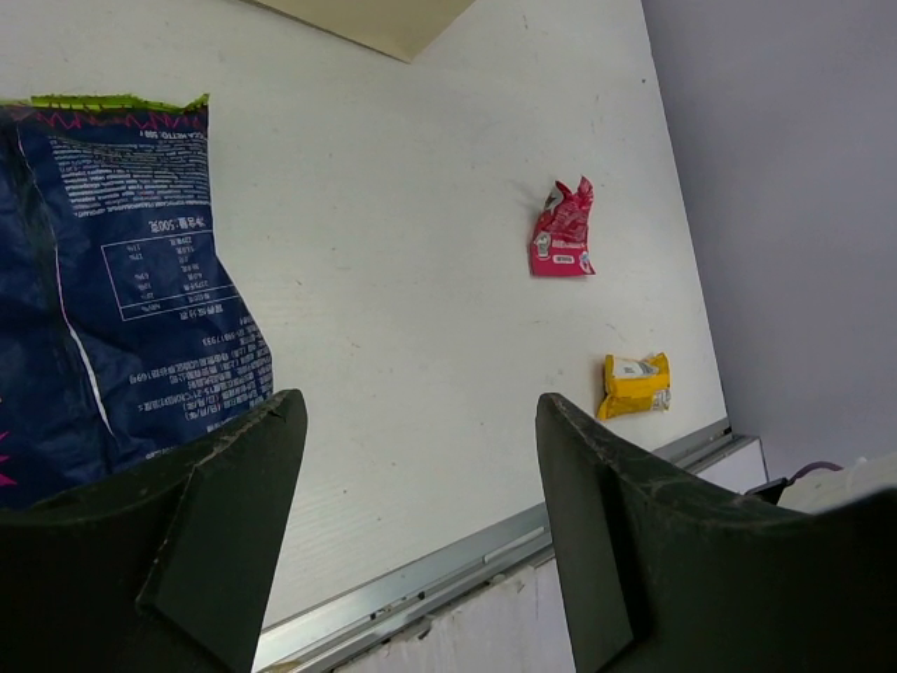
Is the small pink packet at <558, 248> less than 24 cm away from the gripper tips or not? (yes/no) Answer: No
